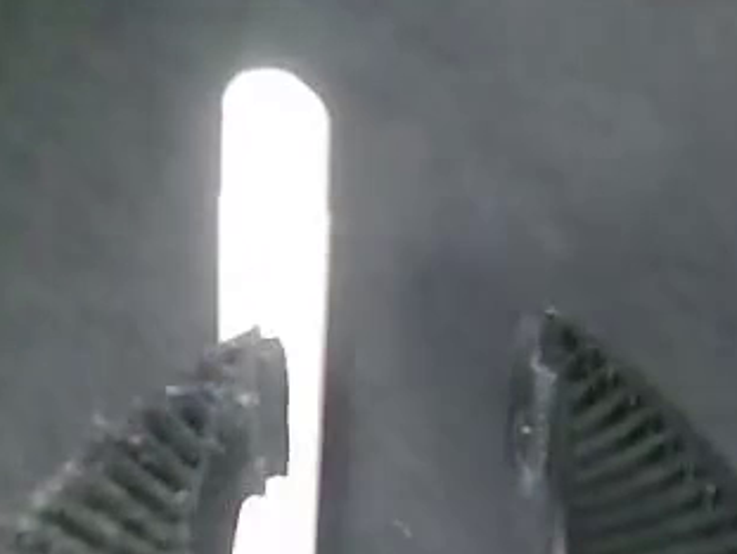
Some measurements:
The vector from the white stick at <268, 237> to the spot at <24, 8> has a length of 4.3 centimeters.
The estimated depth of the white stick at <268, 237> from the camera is 14.5 centimeters.
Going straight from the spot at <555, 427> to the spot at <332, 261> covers 4.6 centimeters.
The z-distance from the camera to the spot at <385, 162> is 14.2 centimeters.
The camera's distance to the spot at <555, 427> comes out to 11.3 centimeters.
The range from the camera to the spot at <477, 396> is 15.4 centimeters.
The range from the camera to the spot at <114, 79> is 13.8 centimeters.
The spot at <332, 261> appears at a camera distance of 14.7 centimeters.
